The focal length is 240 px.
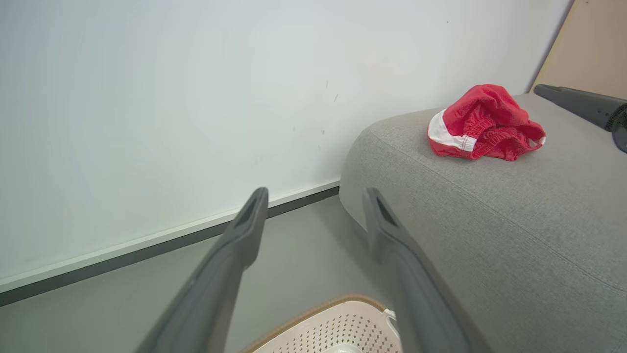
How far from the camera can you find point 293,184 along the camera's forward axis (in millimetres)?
719

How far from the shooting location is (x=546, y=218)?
331 millimetres

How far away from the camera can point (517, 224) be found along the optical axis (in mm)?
341

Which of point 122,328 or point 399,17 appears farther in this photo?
point 399,17

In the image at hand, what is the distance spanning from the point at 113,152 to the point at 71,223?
0.18m

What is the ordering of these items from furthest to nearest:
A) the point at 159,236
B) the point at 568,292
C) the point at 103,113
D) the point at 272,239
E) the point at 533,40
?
1. the point at 533,40
2. the point at 272,239
3. the point at 159,236
4. the point at 103,113
5. the point at 568,292

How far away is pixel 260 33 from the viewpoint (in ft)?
1.49

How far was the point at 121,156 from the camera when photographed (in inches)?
17.47

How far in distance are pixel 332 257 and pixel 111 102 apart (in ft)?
1.88

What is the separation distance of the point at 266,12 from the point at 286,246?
0.54 meters

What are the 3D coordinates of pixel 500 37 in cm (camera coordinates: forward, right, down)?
(83.9, 68.3, -55.6)

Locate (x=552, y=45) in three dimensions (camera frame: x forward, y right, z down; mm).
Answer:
(1016, 1080, -651)

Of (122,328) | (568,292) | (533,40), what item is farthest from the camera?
(533,40)

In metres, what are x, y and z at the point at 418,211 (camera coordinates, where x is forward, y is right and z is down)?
(0.441, 0.192, 0.043)

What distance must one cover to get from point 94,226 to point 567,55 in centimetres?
166.8

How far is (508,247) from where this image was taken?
1.120 feet

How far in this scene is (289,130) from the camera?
0.61 metres

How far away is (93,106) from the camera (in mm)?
382

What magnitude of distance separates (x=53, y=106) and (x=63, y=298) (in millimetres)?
411

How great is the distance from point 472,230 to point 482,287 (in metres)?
0.09

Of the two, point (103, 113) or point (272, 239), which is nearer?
point (103, 113)

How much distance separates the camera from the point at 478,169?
15.96 inches
